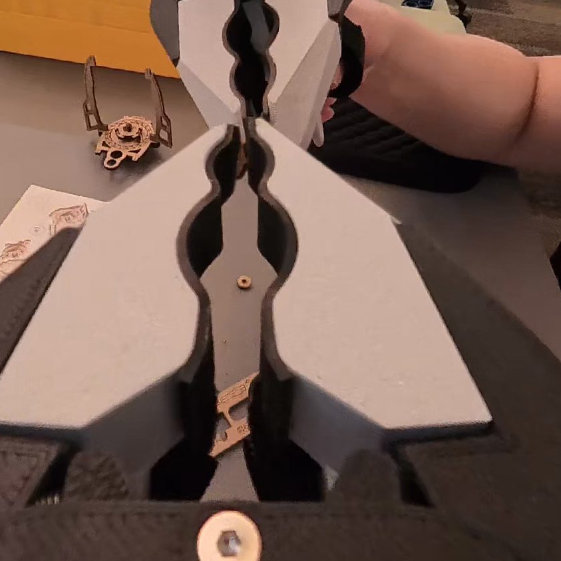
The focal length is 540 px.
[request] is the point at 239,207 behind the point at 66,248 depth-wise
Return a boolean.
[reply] true
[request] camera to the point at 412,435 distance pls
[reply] Estimated at 7.0 cm.
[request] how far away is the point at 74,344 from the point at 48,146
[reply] Roughly 41.6 cm.
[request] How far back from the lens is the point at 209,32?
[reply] Estimated at 19.0 cm.
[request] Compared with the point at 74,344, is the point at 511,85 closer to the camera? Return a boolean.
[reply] false
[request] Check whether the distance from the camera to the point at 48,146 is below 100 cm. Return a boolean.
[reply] true
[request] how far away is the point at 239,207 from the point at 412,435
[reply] I get 36.9 cm.
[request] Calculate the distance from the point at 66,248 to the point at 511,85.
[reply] Approximately 41.0 cm.
